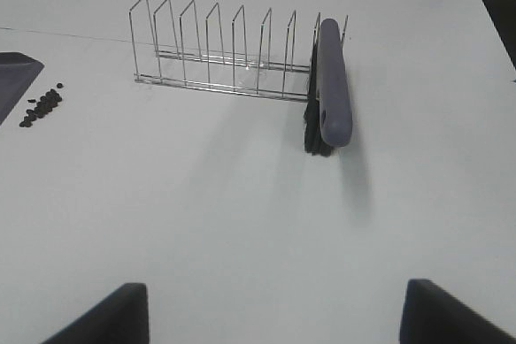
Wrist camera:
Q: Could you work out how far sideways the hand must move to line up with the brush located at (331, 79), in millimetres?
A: For the fingers to line up with the brush located at (331, 79), the hand should shift 66 millimetres to the right.
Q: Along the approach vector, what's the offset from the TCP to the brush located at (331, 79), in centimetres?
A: Depth-wise, along the approach, the brush located at (331, 79) lies in front of the fingers by 36.3 centimetres.
